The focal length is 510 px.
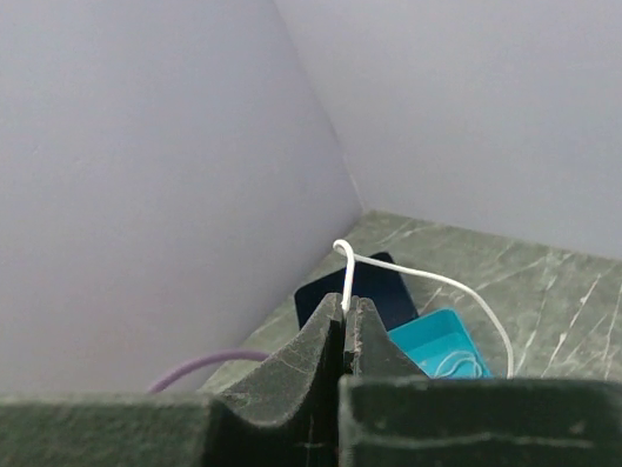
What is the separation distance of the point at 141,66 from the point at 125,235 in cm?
25.0

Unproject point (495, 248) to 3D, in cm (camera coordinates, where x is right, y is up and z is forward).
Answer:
(32.0, -2.6, 85.2)

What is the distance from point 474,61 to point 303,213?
454 millimetres

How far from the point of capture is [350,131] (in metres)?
0.990

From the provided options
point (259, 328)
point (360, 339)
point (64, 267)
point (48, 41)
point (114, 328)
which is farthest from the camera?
point (259, 328)

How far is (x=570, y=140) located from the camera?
2.150 feet

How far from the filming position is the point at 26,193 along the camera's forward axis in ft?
2.334

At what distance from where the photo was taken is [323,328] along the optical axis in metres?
0.113

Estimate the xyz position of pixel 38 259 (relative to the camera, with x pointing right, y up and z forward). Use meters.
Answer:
(-0.366, -0.036, 0.734)

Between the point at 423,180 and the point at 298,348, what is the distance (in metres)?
0.863

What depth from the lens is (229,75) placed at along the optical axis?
87.0 centimetres

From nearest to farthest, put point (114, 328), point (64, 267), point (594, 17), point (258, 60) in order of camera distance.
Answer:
point (594, 17) < point (64, 267) < point (114, 328) < point (258, 60)

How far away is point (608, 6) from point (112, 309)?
0.774 meters

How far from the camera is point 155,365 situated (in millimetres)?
871

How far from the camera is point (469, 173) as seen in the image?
83.3cm

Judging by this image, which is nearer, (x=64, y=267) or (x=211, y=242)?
(x=64, y=267)

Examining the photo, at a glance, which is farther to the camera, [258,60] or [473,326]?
[258,60]

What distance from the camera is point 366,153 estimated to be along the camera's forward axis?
100.2cm

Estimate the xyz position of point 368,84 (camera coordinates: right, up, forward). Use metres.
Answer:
(0.100, 0.254, 0.868)

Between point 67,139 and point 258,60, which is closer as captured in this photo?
point 67,139

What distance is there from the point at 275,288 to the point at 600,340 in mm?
585

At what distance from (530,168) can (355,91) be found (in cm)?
33.8

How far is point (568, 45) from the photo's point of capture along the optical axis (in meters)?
0.576
